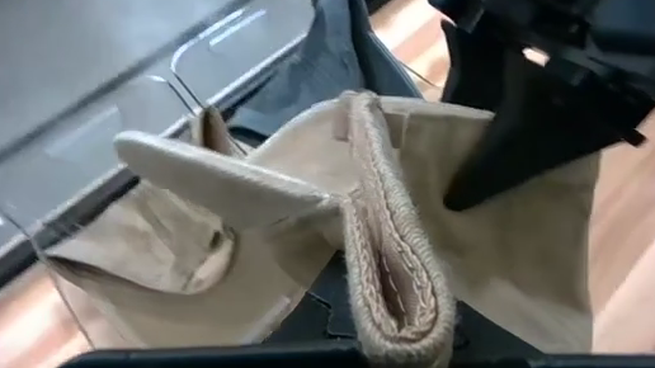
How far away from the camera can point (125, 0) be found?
2.186 metres

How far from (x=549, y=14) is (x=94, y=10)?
2493 millimetres

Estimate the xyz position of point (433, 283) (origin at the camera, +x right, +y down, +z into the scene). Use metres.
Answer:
(0.020, 0.018, 0.074)

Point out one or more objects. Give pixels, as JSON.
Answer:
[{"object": "tan hat", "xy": [395, 270]}]

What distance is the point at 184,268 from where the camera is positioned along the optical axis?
14.47 inches

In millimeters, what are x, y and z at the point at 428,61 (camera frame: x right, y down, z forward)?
(126, -152, 510)

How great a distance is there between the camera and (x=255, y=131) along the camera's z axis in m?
0.414

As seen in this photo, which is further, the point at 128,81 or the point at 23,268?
the point at 128,81

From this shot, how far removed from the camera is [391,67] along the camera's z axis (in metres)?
0.360

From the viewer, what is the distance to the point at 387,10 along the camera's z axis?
0.569 m

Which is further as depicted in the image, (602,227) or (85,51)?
(85,51)

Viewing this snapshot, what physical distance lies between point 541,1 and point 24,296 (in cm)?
49.0

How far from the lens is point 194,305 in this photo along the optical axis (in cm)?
33.9

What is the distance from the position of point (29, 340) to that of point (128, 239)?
0.129 metres

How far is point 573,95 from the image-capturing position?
0.145 metres

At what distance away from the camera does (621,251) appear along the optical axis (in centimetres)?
35.9

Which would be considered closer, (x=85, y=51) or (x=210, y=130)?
(x=210, y=130)

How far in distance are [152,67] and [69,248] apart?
1.730m
